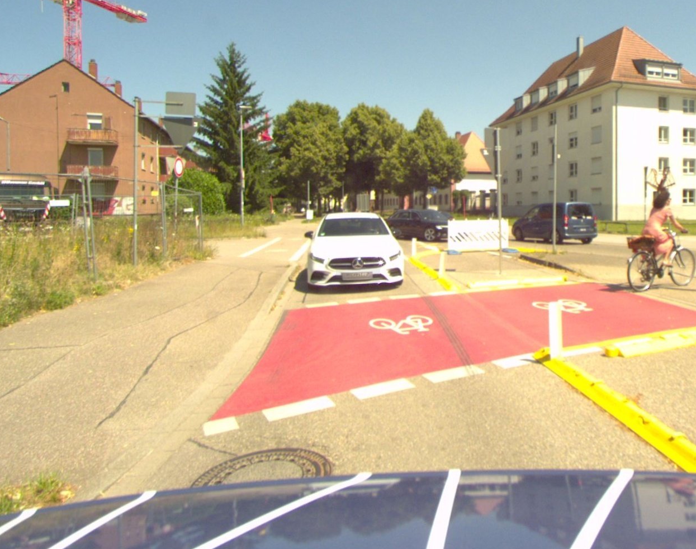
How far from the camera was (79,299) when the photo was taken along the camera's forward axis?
8.99 meters

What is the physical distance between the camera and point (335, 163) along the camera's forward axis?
3004 inches

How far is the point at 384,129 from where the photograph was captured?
6690 cm

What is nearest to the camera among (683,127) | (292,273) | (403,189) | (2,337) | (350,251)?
(2,337)

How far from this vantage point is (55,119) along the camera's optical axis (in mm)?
43701

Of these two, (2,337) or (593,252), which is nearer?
(2,337)

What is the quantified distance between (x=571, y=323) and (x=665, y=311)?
5.61ft

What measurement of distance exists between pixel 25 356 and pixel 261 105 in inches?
2165

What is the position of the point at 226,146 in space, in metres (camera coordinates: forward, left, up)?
(53.29, 11.42, 12.95)

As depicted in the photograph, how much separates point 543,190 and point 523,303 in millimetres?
46443

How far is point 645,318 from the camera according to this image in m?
6.63

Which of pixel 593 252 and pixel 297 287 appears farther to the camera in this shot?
pixel 593 252

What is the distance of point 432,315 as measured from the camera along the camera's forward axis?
780 cm

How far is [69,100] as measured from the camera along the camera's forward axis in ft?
143

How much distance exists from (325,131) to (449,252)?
5683cm

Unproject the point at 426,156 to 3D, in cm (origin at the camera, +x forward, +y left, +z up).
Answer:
(4645, -765, 1105)

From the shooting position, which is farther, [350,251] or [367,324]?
[350,251]

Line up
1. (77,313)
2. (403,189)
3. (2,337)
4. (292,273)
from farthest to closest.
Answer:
(403,189) > (292,273) > (77,313) > (2,337)

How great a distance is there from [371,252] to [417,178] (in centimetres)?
4073

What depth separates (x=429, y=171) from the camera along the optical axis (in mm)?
47832

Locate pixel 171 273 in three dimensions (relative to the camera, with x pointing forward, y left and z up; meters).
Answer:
(12.72, 3.78, 0.10)

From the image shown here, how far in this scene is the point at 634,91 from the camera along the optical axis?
3727cm

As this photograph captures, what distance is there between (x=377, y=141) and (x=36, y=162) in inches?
1505
